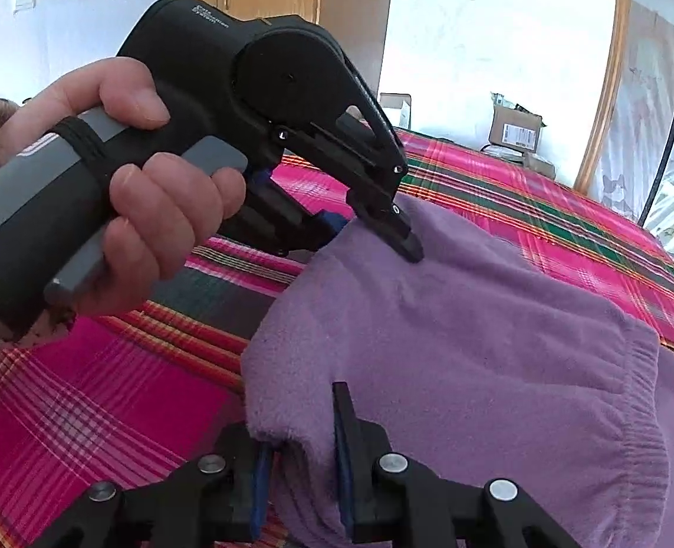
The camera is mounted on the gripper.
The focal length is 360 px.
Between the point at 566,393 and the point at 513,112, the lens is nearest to the point at 566,393.
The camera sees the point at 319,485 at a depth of 8.8 centimetres.
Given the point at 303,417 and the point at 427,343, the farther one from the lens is the point at 427,343.
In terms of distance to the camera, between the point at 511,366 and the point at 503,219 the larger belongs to the point at 503,219.
